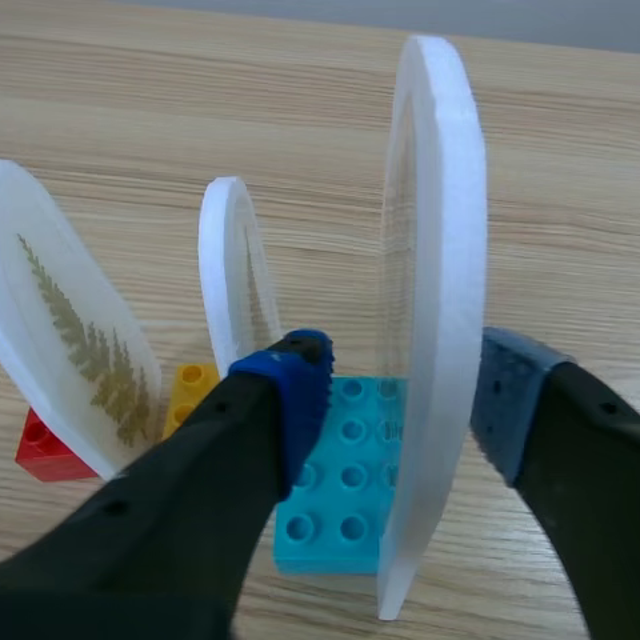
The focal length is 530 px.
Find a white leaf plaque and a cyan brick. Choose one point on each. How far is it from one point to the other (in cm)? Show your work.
White leaf plaque: at (440, 240), depth ≈ 8.2 cm
Cyan brick: at (332, 487), depth ≈ 14.8 cm
Difference in the image plane ≈ 6.2 cm
Depth difference = 14.8 - 8.2 = 6.6 cm
Distance = √(difference in the image plane² + depth difference²) = √(6.2² + 6.6²) = 9.1 cm
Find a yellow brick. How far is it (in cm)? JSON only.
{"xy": [190, 391], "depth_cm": 17.5}
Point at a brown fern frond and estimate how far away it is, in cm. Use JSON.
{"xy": [91, 352], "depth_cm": 13.6}
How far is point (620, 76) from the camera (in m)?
0.373
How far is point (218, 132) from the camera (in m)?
0.304
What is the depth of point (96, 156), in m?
0.286
